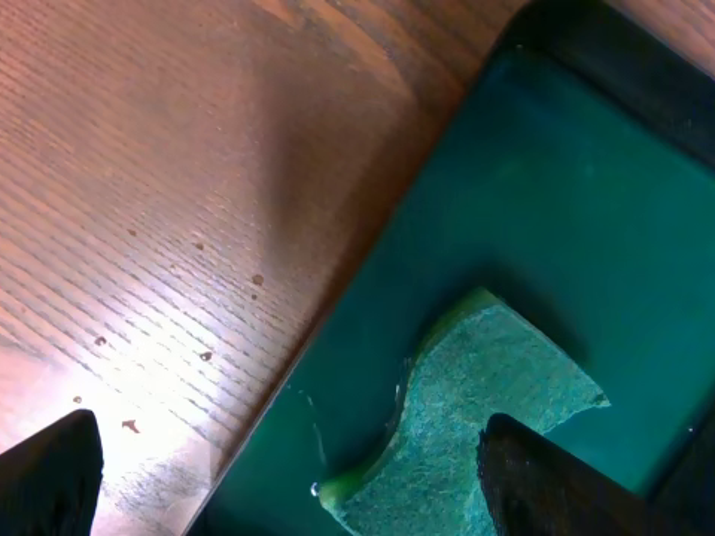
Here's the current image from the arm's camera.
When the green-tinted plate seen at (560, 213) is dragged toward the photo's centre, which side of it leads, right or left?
Left
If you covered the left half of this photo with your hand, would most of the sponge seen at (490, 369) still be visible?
Yes
